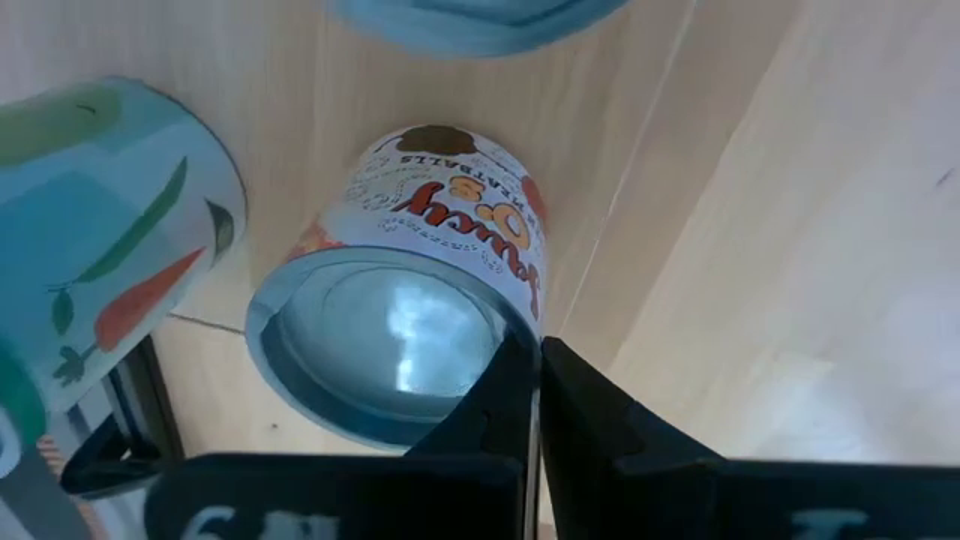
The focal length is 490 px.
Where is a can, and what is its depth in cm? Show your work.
Pixel: (395, 299)
Edge pixels: (316, 420), (519, 162)
Span in the image = sqrt((519 - 316)^2 + (420 - 162)^2) = 328 px
Actual span: about 8.6 cm
Depth = focal length * actual span / span in the image = 490 * 8.6 / 328 = 12.8 cm
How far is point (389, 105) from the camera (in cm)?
13.3
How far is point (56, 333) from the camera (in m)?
0.10
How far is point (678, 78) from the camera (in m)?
0.16
